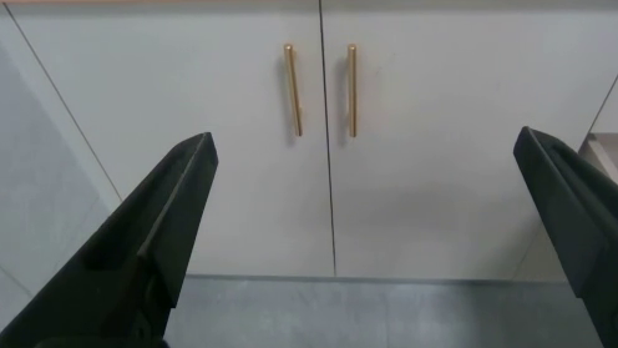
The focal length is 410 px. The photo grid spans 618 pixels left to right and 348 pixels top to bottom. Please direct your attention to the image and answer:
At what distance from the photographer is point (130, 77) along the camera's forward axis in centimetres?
57.2

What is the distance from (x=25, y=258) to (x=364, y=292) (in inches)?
27.02

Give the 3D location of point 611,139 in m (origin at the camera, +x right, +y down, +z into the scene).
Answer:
(0.496, -0.057, 0.612)

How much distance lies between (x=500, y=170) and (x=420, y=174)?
0.133 m

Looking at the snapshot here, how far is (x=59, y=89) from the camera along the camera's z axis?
0.596 metres

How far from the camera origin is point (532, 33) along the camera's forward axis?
472 mm

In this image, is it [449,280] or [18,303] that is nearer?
[18,303]

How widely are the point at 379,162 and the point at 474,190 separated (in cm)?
18.4

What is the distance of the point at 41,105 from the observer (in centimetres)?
62.4

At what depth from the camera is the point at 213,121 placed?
2.025ft

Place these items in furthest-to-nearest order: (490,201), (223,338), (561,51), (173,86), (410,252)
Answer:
1. (223,338)
2. (410,252)
3. (490,201)
4. (173,86)
5. (561,51)

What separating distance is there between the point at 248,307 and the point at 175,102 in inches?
22.76

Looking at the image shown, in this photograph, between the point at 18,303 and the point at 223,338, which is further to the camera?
the point at 223,338

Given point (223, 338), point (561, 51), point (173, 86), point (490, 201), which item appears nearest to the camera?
point (561, 51)

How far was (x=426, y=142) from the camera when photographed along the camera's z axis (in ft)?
2.018

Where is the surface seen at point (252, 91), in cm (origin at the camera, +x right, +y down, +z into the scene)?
(-7.8, -11.6, 57.2)

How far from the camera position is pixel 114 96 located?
0.598m

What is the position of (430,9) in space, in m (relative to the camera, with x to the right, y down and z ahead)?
(0.146, -0.197, 0.462)

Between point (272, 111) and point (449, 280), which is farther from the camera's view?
point (449, 280)

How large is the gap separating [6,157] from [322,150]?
44.3 centimetres

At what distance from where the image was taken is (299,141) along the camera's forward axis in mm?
633

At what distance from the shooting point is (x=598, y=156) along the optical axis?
58.3 cm

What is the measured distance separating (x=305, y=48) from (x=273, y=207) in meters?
0.335
